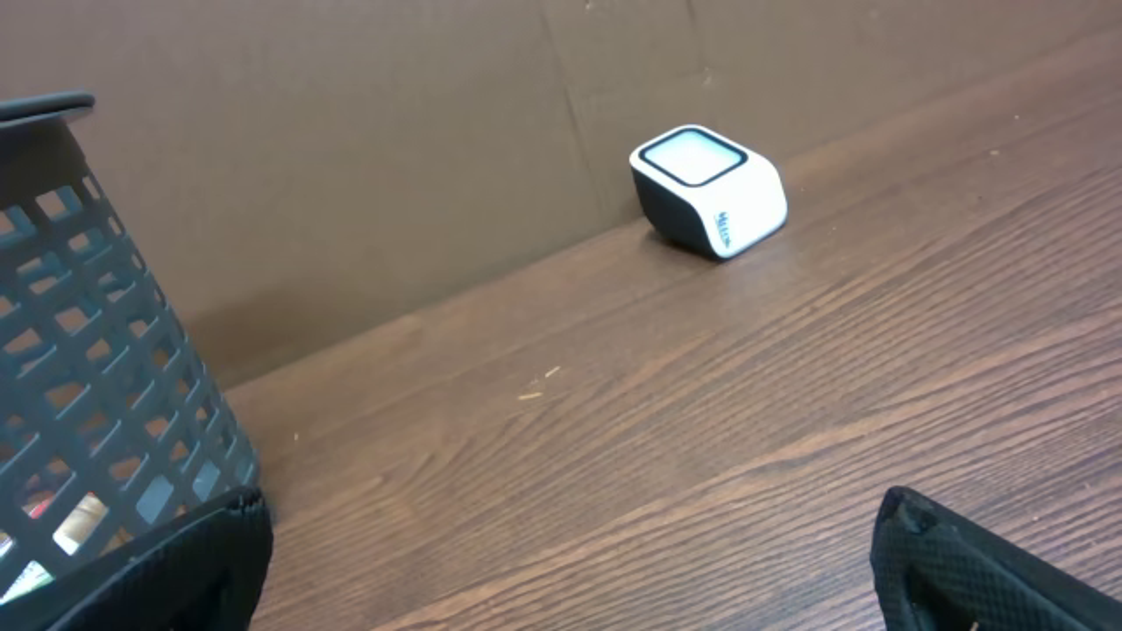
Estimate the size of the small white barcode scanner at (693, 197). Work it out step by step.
Real size ≈ 11.6 cm
Edge pixels: (651, 221), (764, 158)
Size in pixels = √((764 − 651)² + (221 − 158)²) = 129 px
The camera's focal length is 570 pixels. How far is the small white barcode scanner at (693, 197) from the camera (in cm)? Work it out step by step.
Distance from the camera = focal length × real size / size in pixels = 570 × 11.6 / 129 = 51.3 cm
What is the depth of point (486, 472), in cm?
36.9
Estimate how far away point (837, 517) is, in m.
0.263
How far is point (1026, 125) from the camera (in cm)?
52.6
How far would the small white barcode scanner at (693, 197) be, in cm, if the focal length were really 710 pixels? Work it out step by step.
Distance from the camera = focal length × real size / size in pixels = 710 × 11.6 / 129 = 63.8 cm
